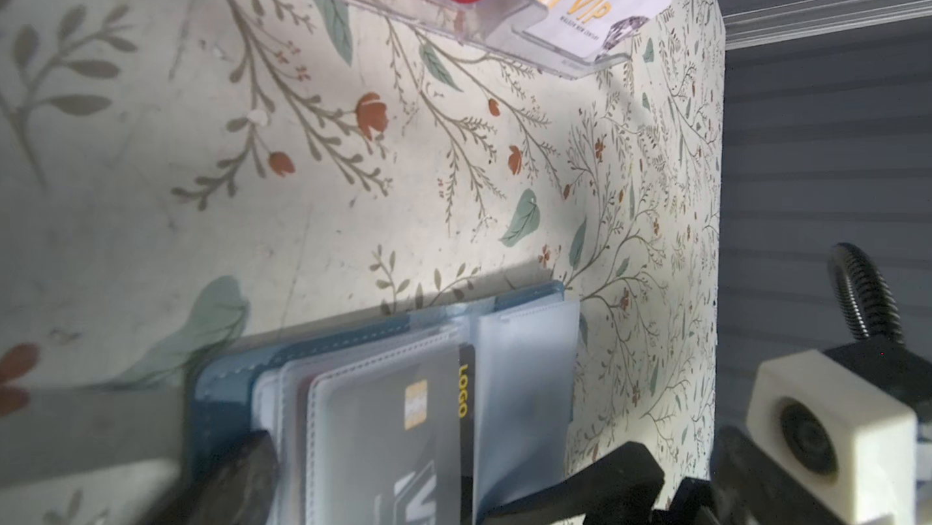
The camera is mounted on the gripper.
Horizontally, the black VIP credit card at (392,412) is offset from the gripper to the left.
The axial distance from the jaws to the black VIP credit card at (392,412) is 2 cm.
